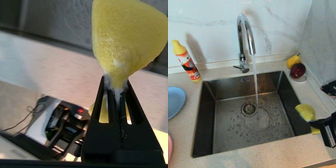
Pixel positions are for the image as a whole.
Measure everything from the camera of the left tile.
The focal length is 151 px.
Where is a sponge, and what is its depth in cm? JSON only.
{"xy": [129, 40], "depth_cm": 9.3}
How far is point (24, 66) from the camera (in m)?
0.314
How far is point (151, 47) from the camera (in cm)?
9.8
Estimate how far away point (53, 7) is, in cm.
50.9
